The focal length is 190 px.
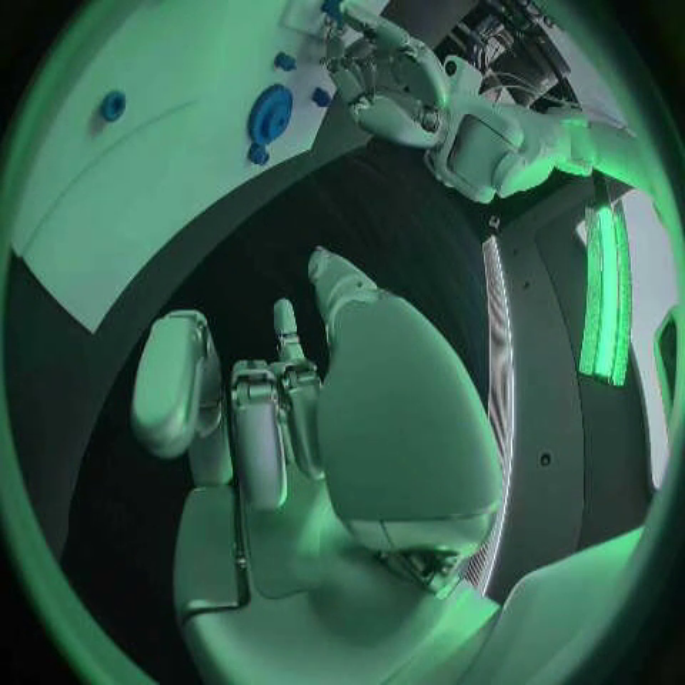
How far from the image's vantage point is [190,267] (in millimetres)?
221

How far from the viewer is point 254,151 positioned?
0.171m

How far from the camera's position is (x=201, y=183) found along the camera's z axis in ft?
0.468

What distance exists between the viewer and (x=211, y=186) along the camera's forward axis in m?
0.159

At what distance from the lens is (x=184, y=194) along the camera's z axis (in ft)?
0.429

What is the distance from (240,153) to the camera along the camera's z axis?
0.162 m
